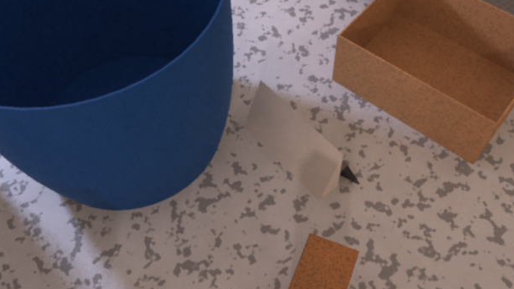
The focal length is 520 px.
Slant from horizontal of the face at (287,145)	66°
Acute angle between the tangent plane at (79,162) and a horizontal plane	87°
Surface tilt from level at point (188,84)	89°
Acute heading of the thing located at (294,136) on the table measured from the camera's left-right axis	50°
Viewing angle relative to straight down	32°
